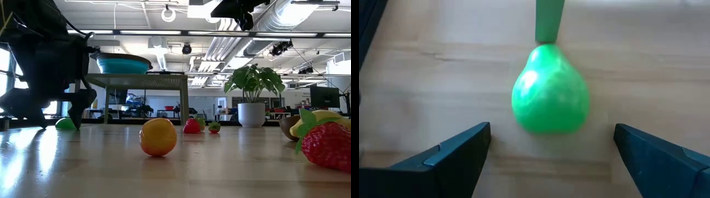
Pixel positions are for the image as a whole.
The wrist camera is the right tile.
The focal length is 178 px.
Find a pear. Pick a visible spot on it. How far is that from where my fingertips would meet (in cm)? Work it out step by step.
Where the fingertips would meet: at (551, 131), depth: about 11.0 cm
Pear: at (550, 97), depth: about 9.2 cm
Ahead = object depth - fingertip depth = 9.2 - 11.0 = -1.8 cm
Right of the fingertips: about -0.2 cm
Down from the fingertips: about -2.1 cm
Total distance = sqrt(ahead^2 + right^2 + down^2) = sqrt((-1.8)^2 + (-0.2)^2 + (-2.1)^2) = 2.8 cm
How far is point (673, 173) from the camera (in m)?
0.065
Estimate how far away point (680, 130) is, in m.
0.109
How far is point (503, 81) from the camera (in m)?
0.118
